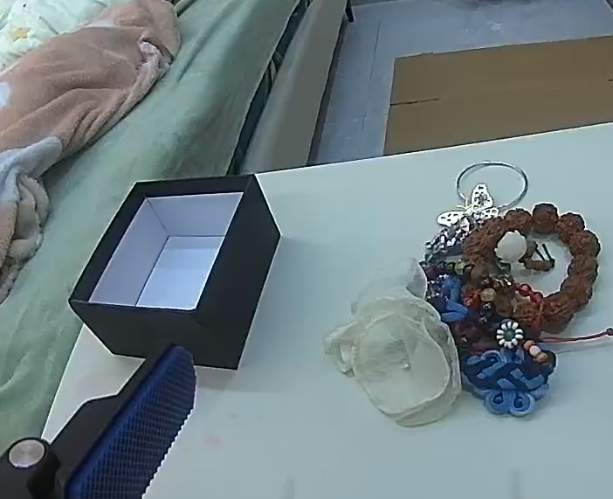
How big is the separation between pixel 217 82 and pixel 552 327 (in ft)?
1.835

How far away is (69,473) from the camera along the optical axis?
75 millimetres

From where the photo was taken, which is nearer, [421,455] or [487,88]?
[421,455]

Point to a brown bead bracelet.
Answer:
[534,256]

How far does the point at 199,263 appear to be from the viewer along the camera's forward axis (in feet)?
1.342

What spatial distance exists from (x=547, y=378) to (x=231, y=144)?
22.14 inches

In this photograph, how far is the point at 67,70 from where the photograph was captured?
647 millimetres

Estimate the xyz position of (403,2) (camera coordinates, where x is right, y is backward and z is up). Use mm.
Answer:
(322, -1720, 863)

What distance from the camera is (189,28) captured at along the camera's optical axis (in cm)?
81.4

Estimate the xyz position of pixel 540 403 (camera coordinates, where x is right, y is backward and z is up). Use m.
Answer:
(0.118, -0.255, -0.084)

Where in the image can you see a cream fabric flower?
[400, 357]

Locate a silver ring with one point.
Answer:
(490, 184)

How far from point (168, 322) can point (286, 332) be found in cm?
7.7

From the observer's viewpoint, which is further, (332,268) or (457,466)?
(332,268)

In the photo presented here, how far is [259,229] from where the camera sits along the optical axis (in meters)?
0.372

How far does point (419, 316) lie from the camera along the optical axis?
0.946 ft

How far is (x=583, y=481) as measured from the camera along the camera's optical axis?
218 mm

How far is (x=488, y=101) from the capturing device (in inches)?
46.70

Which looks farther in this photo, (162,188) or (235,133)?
(235,133)

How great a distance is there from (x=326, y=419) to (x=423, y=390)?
5.7 centimetres
